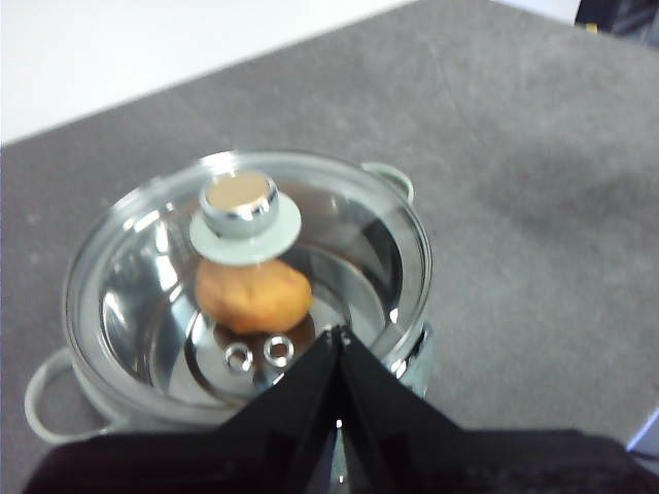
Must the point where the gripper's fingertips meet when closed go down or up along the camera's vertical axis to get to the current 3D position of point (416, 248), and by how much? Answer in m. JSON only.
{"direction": "up", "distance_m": 0.026}

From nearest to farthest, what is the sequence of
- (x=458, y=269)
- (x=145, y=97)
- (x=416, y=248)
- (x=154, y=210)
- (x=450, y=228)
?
(x=416, y=248), (x=154, y=210), (x=458, y=269), (x=450, y=228), (x=145, y=97)

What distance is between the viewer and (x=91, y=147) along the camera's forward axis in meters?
0.650

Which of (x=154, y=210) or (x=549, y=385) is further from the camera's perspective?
(x=549, y=385)

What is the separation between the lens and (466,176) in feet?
1.893

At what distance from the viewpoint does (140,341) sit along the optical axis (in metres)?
0.333

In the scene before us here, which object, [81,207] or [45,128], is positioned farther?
[45,128]

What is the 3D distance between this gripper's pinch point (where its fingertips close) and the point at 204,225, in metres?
0.179

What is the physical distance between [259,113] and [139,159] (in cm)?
18.2

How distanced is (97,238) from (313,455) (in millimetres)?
296

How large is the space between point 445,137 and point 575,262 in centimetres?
24.9

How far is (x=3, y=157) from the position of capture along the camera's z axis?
25.25 inches

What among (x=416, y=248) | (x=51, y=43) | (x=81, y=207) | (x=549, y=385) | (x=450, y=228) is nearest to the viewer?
(x=416, y=248)

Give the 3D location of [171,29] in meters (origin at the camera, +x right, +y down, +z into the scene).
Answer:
(-0.249, -0.328, 0.705)

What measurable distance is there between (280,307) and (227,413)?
0.354 feet

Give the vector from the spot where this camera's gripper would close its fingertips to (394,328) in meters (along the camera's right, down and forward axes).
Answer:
(0.034, 0.020, 0.139)

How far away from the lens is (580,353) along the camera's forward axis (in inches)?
16.01

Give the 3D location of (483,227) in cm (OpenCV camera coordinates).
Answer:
(16.1, -2.2, 51.5)

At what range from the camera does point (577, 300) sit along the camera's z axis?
444 mm

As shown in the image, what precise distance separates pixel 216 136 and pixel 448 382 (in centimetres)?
45.8

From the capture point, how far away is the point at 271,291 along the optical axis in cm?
33.1

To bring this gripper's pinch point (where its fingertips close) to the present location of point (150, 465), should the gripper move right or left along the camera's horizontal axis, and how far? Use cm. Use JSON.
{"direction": "left", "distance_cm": 2.1}

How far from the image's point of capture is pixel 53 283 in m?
0.485

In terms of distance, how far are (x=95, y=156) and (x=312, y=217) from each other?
15.67 inches

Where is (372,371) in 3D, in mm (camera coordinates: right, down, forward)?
(8, 27, 101)

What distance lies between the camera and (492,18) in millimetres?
898
